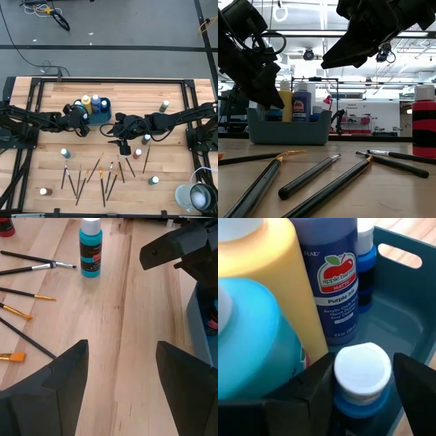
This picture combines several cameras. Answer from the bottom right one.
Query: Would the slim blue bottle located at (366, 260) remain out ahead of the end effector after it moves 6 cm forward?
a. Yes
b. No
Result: a
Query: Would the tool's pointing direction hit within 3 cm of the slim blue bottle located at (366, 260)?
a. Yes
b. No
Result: b
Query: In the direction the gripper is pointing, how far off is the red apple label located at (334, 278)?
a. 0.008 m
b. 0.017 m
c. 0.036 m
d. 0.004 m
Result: c
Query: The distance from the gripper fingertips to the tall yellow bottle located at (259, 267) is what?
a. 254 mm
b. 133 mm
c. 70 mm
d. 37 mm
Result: c
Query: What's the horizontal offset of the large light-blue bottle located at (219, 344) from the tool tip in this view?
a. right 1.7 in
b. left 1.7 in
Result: b
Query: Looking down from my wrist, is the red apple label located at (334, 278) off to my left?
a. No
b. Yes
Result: b
